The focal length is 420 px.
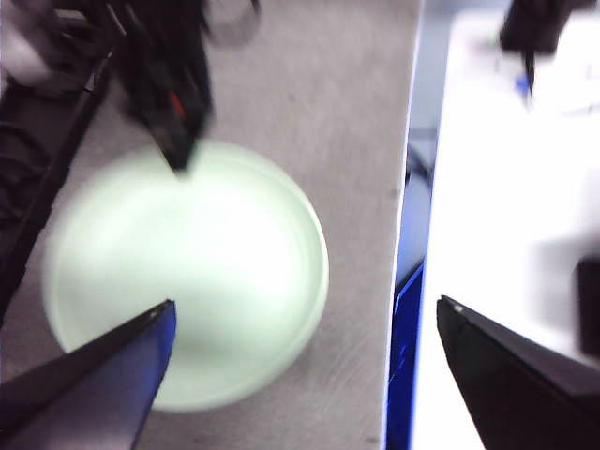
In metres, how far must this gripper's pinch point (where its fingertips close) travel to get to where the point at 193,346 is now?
0.238

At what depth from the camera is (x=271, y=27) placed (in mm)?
512

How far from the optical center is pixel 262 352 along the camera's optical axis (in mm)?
336

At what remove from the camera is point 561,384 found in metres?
0.081

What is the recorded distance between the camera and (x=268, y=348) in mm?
337

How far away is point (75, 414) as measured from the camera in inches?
3.25

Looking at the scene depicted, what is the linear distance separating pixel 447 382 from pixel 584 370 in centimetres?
28.2

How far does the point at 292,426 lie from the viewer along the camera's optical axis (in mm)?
341

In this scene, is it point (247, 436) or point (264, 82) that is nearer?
point (247, 436)

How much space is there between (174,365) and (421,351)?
197 mm

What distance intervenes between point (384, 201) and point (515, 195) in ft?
0.390

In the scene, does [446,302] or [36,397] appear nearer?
[36,397]

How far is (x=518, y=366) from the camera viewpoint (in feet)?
0.298

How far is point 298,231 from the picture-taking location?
0.361 m

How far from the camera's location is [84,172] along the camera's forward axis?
1.507ft

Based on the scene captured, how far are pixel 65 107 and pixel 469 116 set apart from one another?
1.444ft

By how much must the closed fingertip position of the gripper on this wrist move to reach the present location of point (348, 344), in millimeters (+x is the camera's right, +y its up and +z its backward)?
(34, -71, -237)

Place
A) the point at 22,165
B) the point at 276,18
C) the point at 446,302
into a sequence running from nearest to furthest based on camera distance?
the point at 446,302, the point at 22,165, the point at 276,18

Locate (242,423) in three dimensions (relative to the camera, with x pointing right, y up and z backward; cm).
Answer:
(-5.2, -15.9, -34.4)

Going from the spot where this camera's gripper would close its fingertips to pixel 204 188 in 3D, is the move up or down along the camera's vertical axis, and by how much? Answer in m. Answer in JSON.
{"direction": "up", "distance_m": 0.060}

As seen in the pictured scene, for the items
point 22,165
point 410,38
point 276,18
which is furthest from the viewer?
point 276,18

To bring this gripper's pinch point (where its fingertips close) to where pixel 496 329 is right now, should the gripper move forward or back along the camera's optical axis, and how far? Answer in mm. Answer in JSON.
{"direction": "back", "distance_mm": 17}

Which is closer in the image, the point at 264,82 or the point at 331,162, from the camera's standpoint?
the point at 331,162

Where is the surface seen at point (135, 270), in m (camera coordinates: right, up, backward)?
(-0.135, -0.035, -0.335)

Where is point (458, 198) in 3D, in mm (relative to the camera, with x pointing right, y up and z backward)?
(144, 26, -403)

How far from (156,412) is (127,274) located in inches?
4.67
